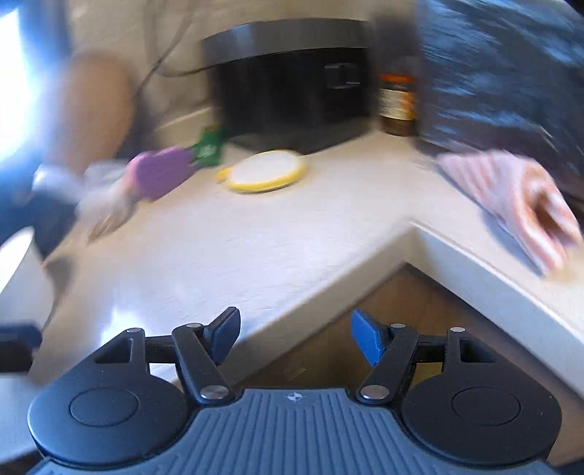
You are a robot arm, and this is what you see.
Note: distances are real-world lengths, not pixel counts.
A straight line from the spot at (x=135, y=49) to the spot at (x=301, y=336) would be 67.7 cm long.
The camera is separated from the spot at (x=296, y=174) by 34.4 cm.
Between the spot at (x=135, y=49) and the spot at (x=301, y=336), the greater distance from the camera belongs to the spot at (x=135, y=49).
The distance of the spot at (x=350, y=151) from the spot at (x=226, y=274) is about 28.6 cm.
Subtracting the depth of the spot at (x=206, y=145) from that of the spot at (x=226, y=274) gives -20.9 cm.
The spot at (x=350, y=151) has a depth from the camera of 40.5 cm.
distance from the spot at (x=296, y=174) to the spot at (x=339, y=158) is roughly 8.8 cm
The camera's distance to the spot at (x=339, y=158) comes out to 38.9 cm.
